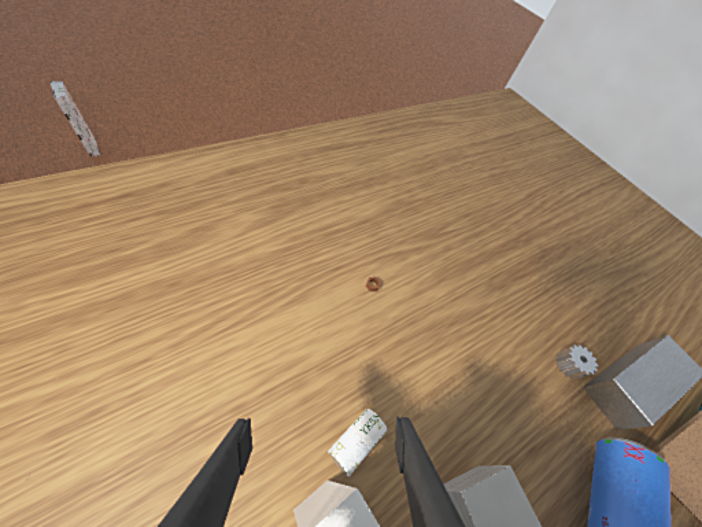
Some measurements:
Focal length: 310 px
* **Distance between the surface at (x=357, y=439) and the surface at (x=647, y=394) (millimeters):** 309
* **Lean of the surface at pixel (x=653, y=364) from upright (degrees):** 90
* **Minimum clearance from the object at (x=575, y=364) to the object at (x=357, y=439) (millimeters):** 229
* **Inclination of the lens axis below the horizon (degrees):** 56
